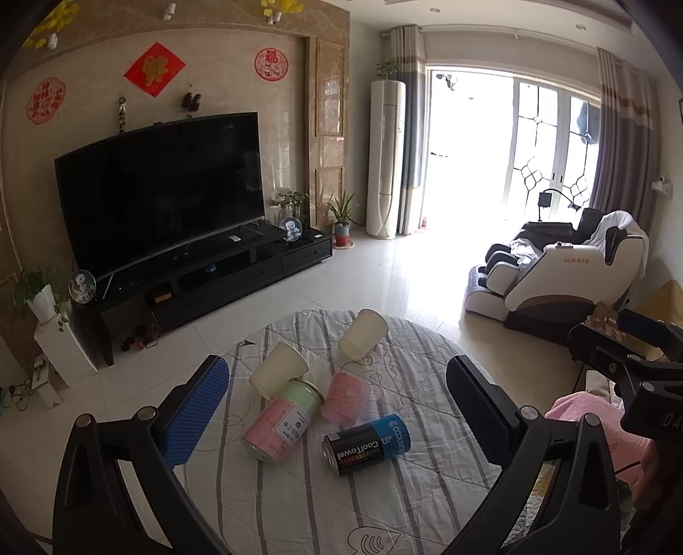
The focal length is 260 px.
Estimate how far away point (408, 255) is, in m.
2.525
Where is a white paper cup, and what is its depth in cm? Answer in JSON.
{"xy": [363, 333], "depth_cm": 49.2}
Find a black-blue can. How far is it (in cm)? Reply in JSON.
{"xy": [366, 444], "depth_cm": 29.2}
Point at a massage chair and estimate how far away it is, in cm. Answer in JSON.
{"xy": [559, 278], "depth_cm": 117.8}
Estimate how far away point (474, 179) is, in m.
2.661
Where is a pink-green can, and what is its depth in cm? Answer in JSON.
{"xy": [282, 422], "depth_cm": 31.6}
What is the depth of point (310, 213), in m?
2.421
